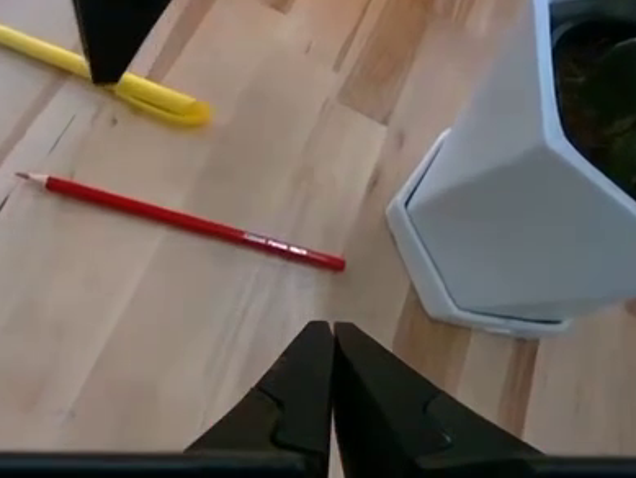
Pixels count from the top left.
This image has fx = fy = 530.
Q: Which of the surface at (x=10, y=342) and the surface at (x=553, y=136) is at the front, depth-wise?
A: the surface at (x=553, y=136)
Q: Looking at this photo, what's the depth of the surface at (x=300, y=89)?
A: 33.3 centimeters
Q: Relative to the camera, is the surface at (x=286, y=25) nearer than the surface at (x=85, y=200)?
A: no
